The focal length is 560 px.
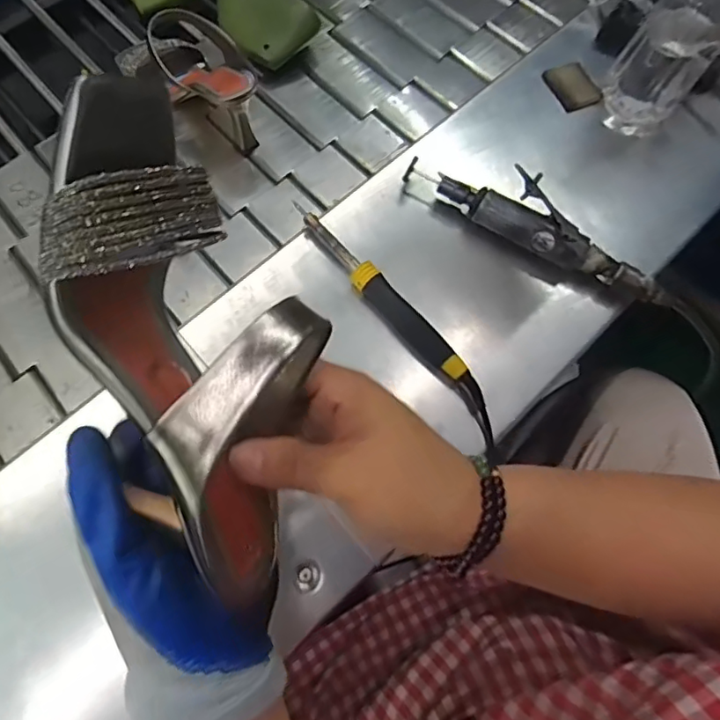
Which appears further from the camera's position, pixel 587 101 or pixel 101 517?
pixel 587 101

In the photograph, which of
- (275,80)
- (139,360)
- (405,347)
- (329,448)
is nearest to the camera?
(139,360)

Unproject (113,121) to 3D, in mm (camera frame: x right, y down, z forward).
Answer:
(-105, -102, 216)

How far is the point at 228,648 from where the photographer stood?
0.873 ft

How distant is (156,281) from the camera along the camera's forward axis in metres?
0.262

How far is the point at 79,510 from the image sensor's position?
24.0cm

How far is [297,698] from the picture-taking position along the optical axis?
59.3cm

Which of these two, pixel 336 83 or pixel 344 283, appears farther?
pixel 336 83

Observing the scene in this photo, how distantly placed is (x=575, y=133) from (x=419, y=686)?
1.738 feet

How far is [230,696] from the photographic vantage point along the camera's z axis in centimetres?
26.1

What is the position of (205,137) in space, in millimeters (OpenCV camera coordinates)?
(-188, -271, 629)

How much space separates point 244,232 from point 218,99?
0.440 ft

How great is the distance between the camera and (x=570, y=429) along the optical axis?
61.8 cm

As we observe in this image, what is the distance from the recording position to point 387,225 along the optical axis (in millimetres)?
516

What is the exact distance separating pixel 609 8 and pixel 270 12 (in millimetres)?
383

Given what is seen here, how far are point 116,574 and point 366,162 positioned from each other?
0.481 m

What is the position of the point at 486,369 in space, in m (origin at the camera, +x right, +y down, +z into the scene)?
(0.102, 0.003, 0.487)

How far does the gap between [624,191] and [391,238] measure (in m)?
0.232

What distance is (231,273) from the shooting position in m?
0.544

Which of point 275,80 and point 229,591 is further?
point 275,80

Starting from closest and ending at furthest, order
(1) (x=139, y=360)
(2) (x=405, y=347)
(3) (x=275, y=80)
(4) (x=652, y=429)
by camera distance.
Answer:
(1) (x=139, y=360), (2) (x=405, y=347), (4) (x=652, y=429), (3) (x=275, y=80)

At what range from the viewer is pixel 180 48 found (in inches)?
23.32

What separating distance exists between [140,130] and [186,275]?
31.0 centimetres
